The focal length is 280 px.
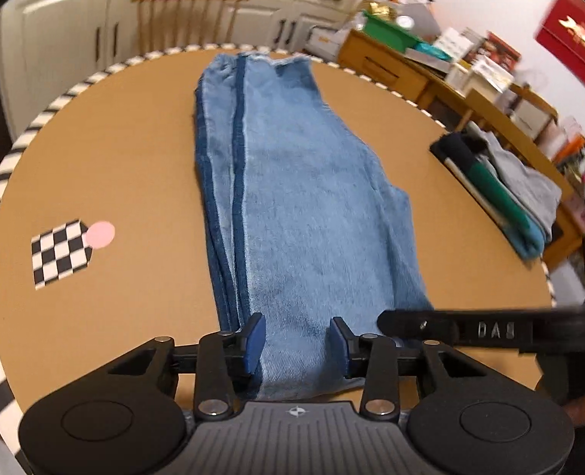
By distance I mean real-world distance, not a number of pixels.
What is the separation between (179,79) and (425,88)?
36.37 inches

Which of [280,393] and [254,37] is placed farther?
[254,37]

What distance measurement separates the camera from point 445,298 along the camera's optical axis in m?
0.268

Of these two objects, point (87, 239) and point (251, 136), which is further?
point (251, 136)

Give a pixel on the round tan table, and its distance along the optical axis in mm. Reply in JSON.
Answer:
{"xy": [123, 169], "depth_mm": 249}

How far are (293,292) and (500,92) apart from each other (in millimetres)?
1047

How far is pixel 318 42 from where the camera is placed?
117.5cm

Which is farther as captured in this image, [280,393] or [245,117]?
[245,117]

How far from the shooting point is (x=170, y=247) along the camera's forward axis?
0.705ft

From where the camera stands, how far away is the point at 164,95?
1.150 ft

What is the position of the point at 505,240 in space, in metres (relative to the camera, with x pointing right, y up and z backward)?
(0.372, 0.001, -0.400)

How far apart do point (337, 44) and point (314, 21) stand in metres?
0.282

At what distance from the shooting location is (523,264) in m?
0.381

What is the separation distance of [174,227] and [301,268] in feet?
0.368

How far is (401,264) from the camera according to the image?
233 millimetres

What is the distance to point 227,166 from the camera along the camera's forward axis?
0.860ft

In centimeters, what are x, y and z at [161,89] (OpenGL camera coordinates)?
(-19.6, 22.7, -35.9)

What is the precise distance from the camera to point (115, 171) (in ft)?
0.802
